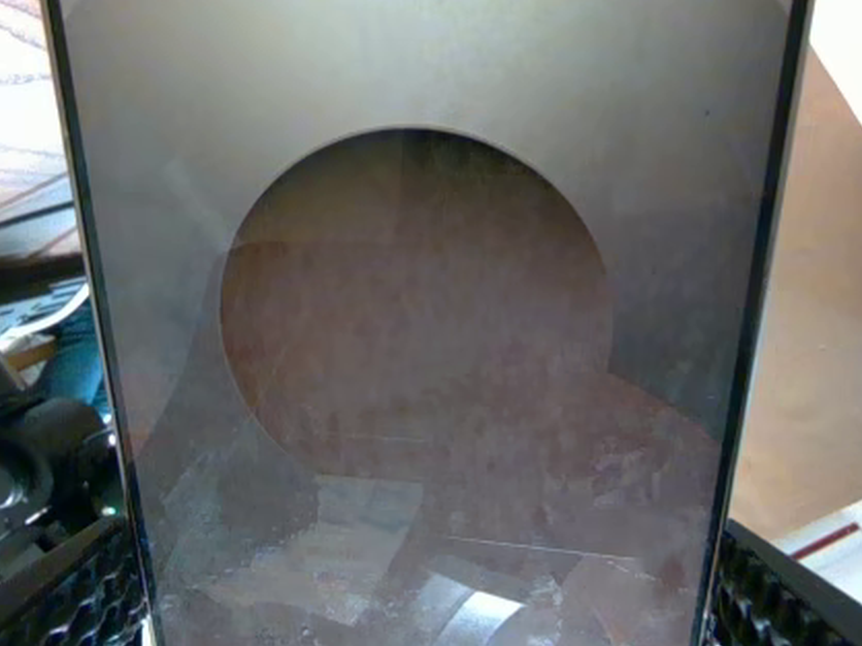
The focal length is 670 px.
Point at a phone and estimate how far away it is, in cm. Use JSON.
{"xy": [427, 143], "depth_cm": 7.2}
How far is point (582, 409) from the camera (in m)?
0.080
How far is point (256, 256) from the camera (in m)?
0.076
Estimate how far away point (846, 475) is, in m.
0.875
